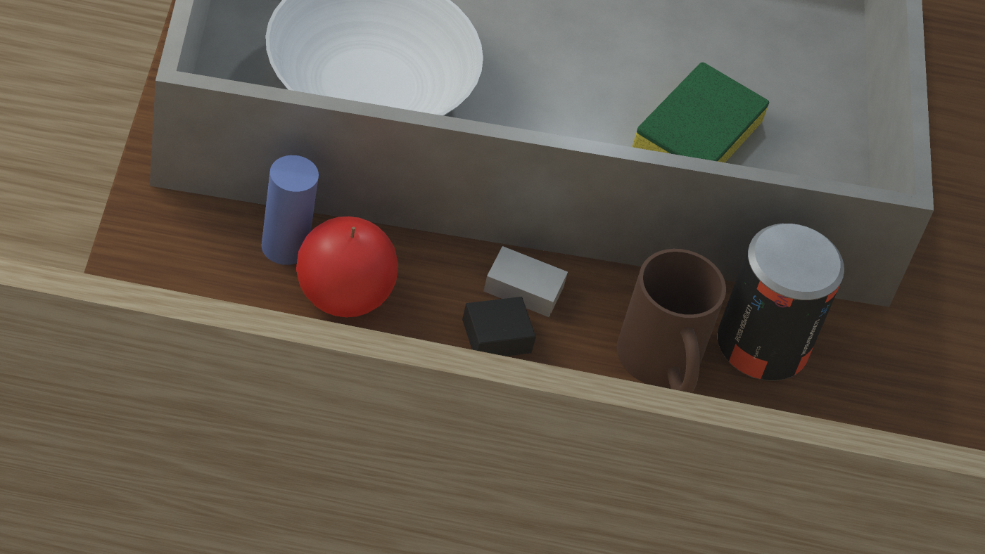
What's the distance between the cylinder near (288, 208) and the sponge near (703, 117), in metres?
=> Roughly 0.39 m.
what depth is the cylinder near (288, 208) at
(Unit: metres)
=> Roughly 1.71 m.
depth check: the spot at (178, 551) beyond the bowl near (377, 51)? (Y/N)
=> N.
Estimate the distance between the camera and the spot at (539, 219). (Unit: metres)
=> Roughly 1.79 m.
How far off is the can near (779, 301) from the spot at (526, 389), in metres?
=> Roughly 0.41 m.
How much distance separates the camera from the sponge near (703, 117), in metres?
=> Roughly 1.90 m.
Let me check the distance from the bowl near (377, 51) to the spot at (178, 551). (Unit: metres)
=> Roughly 0.56 m.
